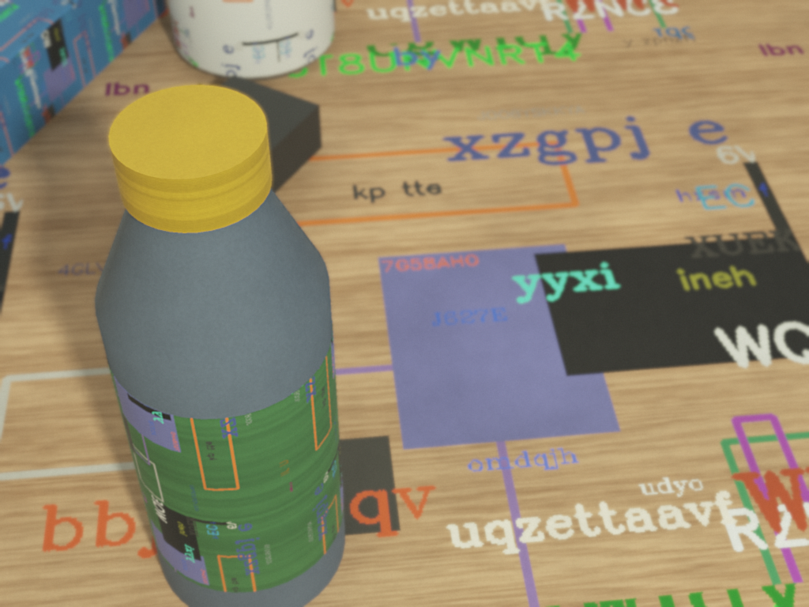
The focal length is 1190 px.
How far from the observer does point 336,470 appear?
11.56 inches

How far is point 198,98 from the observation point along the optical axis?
23.5cm

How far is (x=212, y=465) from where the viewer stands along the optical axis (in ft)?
0.853

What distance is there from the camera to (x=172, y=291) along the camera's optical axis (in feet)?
0.766

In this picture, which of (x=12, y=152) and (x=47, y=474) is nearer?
(x=47, y=474)

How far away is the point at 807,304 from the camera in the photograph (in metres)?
0.389

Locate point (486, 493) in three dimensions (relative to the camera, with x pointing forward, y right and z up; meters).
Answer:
(0.336, 0.023, -0.054)

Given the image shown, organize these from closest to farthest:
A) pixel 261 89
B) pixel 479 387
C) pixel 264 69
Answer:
pixel 479 387 → pixel 261 89 → pixel 264 69

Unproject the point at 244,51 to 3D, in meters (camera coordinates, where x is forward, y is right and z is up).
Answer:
(0.465, -0.062, 0.098)

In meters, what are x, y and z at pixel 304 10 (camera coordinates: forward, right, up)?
(0.463, -0.039, 0.114)

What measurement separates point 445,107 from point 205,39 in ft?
0.319

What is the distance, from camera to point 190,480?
265mm

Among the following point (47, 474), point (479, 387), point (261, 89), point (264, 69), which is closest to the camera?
point (47, 474)

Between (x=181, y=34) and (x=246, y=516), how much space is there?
25.9 centimetres

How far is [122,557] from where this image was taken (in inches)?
12.64

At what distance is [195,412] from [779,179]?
0.269m

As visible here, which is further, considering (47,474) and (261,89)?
(261,89)

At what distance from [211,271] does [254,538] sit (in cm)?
7.9

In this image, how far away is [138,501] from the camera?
33.4cm

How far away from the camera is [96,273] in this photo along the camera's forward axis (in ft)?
1.312

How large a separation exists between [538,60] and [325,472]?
0.260 m

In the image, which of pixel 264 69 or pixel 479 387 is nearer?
pixel 479 387

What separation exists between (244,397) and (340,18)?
302 millimetres
